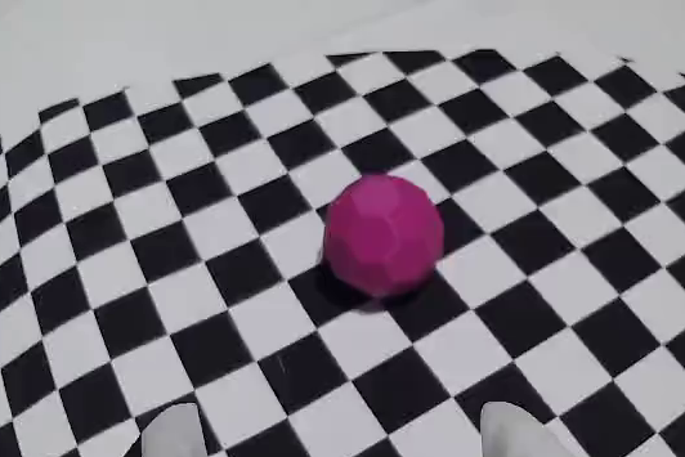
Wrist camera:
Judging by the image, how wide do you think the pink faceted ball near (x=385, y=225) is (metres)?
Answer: 0.032 m
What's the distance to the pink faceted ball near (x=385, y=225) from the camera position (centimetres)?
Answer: 18.3 cm
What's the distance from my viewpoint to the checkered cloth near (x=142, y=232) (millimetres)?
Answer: 218 mm
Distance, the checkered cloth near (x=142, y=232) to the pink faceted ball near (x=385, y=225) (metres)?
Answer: 0.091 m
